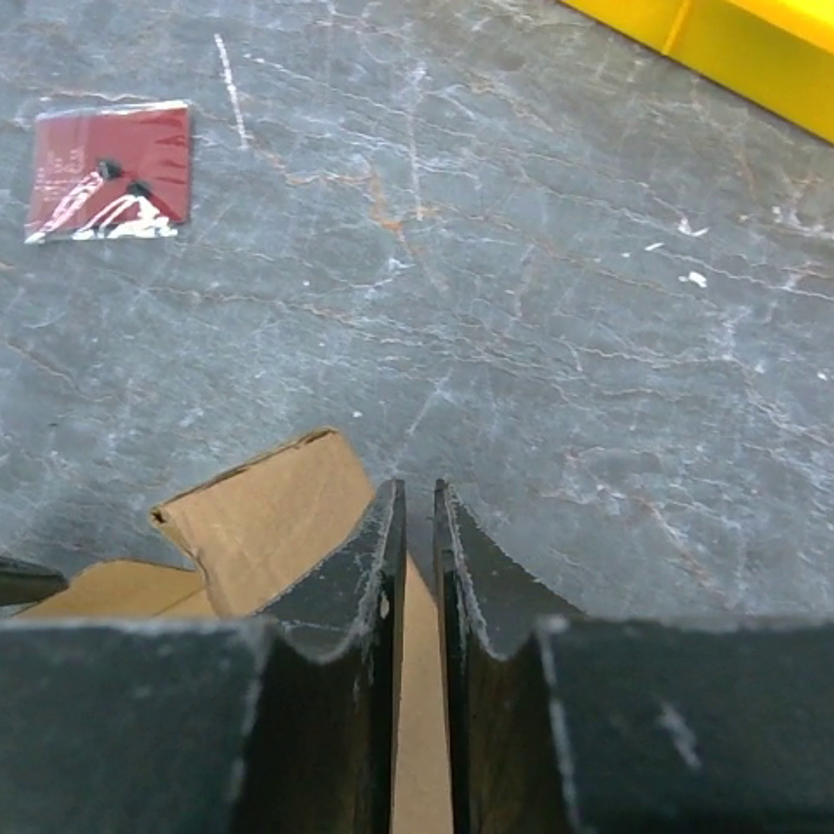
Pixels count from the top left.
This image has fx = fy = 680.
I'd like to know the width of the red packet located at (112,165).
=> 7.1 centimeters
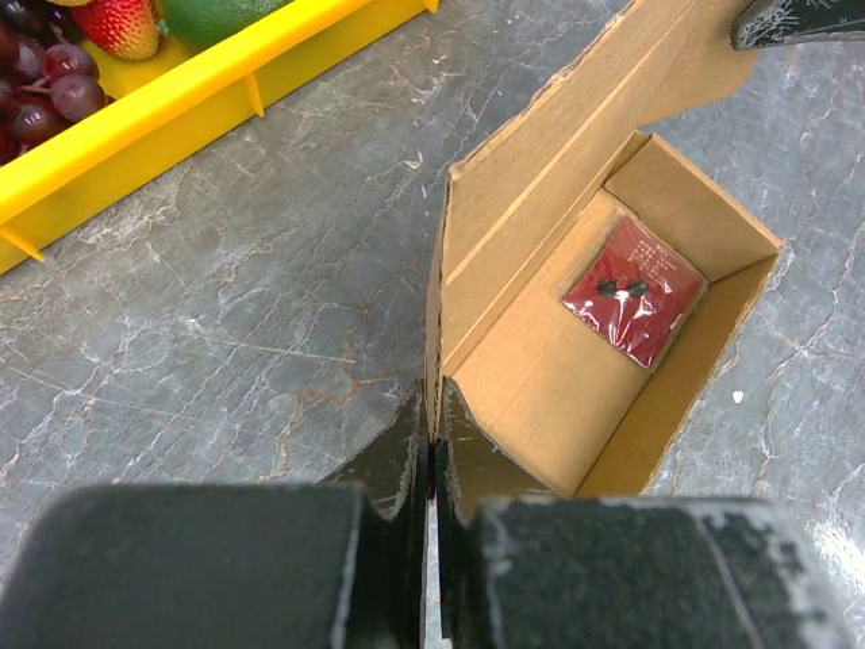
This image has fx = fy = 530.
I'd like to know the width of the small red packet located at (638,294).
=> 5.9 centimeters
